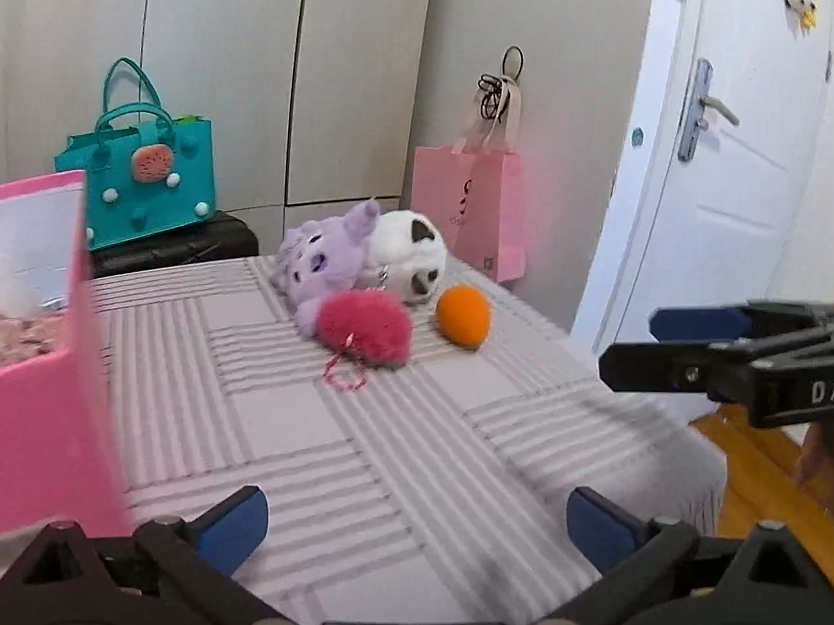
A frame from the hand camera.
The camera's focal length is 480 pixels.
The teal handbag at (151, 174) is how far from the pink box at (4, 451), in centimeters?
78.6cm
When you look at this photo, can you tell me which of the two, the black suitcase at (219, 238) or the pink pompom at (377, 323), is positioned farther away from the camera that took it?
the black suitcase
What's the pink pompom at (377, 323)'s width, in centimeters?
6.3cm
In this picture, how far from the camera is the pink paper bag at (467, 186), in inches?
38.1in
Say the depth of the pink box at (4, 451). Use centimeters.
9.3cm
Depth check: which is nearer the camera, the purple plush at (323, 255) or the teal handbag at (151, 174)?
the purple plush
